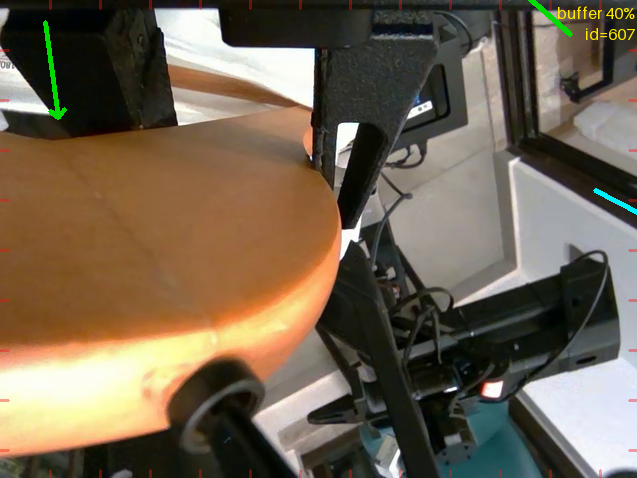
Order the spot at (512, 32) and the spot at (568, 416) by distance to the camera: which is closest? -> the spot at (512, 32)
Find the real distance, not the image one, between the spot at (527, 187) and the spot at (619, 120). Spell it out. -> thirty-one centimetres
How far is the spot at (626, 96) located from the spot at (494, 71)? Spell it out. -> fifty-two centimetres
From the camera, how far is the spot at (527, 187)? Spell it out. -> one hundred forty-five centimetres
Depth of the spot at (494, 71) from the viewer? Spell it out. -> one hundred thirty-one centimetres
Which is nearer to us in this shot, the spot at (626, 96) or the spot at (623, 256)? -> the spot at (623, 256)
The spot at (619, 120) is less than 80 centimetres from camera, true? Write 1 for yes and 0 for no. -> 0
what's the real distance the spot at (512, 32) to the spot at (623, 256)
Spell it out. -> sixty-nine centimetres
